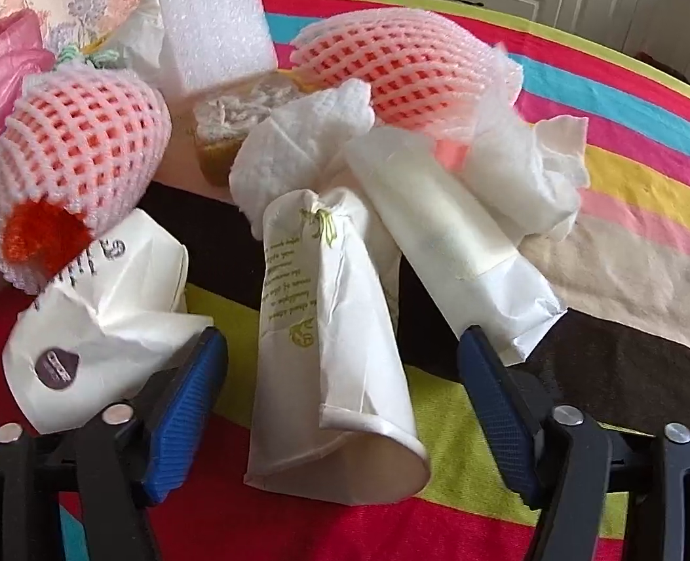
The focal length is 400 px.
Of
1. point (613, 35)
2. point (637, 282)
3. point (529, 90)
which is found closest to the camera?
point (637, 282)

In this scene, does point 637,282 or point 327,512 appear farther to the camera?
point 637,282

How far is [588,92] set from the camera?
25.1 cm

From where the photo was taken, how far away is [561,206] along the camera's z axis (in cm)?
12.7

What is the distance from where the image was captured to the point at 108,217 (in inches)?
5.22

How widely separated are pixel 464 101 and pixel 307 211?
0.338 ft

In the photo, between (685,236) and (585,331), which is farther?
(685,236)

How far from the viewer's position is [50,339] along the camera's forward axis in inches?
3.70

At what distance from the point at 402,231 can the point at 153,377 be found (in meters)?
0.083

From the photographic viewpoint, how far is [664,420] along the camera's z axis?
0.120 meters

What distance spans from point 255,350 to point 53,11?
0.602 metres

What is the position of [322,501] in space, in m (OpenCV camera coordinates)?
(-0.007, 0.071, 0.116)

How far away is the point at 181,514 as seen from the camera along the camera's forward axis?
0.367 feet

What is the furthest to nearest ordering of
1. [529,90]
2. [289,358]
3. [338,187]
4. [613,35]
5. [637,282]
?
[613,35], [529,90], [637,282], [338,187], [289,358]

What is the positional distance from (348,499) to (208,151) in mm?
156

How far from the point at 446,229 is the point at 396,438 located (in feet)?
0.210

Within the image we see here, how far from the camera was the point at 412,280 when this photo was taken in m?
0.160

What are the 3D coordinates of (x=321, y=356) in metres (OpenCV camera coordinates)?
(-0.005, 0.017, 0.090)

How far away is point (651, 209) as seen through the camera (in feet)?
0.599

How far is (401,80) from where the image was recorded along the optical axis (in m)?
0.171

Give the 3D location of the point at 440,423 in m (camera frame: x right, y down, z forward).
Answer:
(0.032, 0.050, 0.130)

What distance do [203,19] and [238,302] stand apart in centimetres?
13.5

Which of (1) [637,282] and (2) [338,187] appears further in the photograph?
(1) [637,282]
